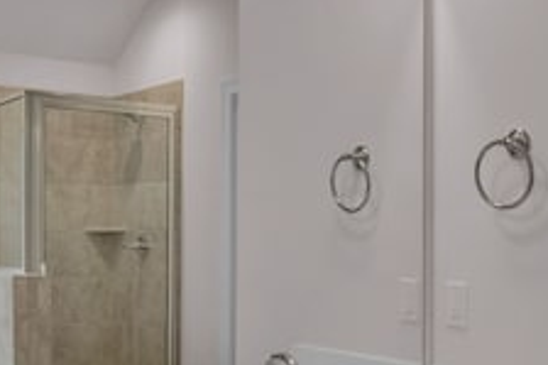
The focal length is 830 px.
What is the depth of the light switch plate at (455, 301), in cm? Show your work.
Edge pixels: (456, 279), (456, 329)
Real size ≈ 12.7 cm
Size in pixels = 329 - 279 = 50 px
Depth = focal length * real size / size in pixels = 830 * 12.7 / 50 = 210.8 cm
